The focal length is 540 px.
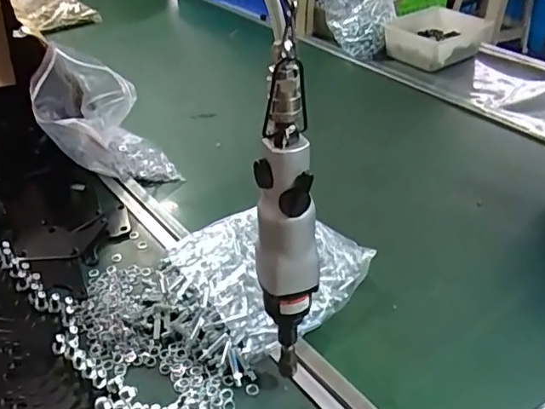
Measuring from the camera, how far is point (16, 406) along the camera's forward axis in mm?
482

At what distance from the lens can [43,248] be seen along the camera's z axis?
674 millimetres

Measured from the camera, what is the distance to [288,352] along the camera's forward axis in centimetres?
50.5

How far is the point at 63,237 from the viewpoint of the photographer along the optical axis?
68.7 centimetres

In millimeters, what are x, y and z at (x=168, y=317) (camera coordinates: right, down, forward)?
(-115, 124, 587)

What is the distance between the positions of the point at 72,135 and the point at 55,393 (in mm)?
338

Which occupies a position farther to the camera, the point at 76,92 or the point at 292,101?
the point at 76,92

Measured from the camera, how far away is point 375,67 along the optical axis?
125.2 centimetres

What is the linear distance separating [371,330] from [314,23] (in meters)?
0.989

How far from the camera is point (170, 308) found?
594 mm

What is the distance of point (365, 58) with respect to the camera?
4.122 feet

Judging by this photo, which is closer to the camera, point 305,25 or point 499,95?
point 499,95

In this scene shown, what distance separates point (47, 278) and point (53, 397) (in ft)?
0.604

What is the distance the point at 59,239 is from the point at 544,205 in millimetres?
677

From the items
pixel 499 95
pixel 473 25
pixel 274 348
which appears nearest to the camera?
pixel 274 348

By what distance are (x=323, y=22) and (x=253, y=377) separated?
42.78 inches

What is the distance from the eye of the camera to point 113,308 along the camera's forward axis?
0.600 m

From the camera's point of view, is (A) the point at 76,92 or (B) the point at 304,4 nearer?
(A) the point at 76,92

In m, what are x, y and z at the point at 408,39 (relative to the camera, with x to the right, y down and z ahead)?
(0.297, -0.362, 1.197)

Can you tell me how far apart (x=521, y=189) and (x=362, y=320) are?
0.386 m

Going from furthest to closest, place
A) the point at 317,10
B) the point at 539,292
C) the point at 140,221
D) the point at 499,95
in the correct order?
the point at 317,10
the point at 499,95
the point at 140,221
the point at 539,292

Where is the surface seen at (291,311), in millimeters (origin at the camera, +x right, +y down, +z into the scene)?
(16, 89, 451)

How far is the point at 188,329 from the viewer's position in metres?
0.573
